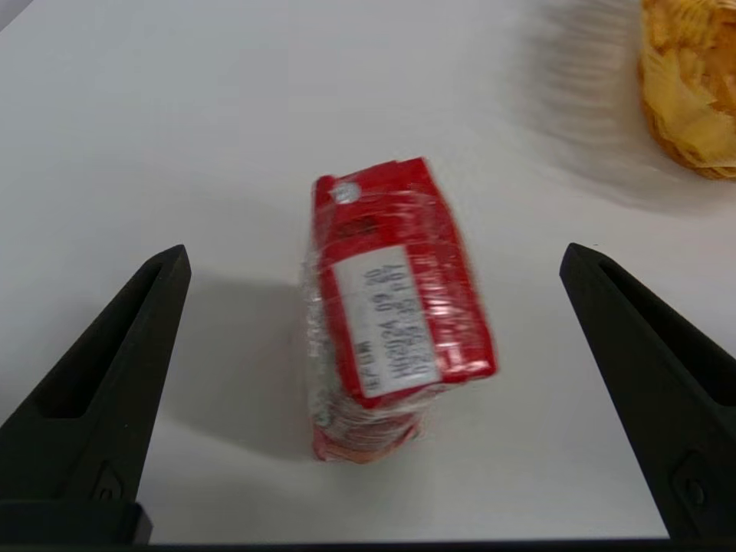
what's the real distance the milk at (395, 307) to the spot at pixel (660, 242)
Answer:
17.1 centimetres
What depth would a depth sensor at the camera report for the milk at (395, 307)?
Answer:
9.3 centimetres
Is the spot at pixel (14, 458) more in the foreground than the spot at pixel (164, 118)? Reply YES or NO.
Answer:
YES
Let me check the distance from the spot at pixel (14, 458) to the spot at pixel (695, 318).
Answer:
22.2 centimetres
